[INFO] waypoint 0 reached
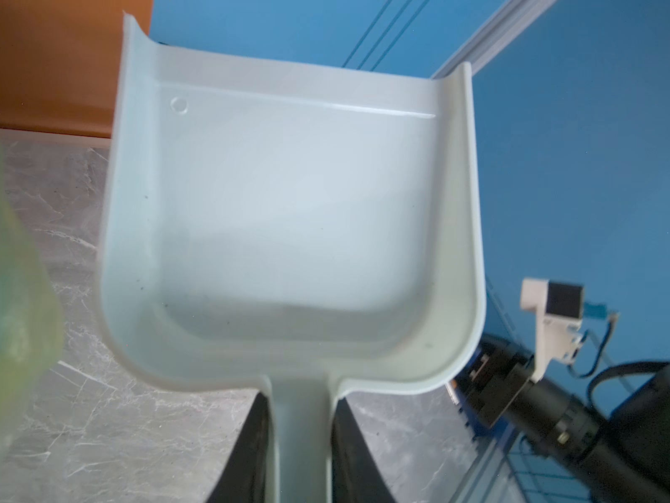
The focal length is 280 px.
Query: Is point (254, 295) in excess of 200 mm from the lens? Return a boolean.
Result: False
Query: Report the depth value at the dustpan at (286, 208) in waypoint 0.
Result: 118 mm.
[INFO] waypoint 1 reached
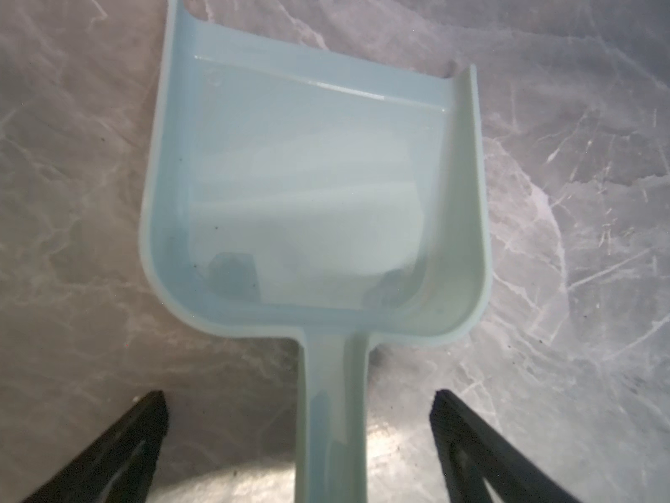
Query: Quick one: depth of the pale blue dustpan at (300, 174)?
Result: 116 mm.
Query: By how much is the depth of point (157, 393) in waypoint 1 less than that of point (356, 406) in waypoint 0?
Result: 414 mm.
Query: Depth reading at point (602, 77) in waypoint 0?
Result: 548 mm.
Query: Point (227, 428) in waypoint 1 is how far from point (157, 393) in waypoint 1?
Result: 28 mm.
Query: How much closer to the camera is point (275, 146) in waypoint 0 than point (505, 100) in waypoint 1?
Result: 39 mm.
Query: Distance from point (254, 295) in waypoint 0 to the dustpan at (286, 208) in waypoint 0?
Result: 36 mm.
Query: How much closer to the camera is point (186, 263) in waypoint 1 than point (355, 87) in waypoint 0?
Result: 27 mm.
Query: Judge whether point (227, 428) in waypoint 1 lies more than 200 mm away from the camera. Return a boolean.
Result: False
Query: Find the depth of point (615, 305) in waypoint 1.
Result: 170 mm.
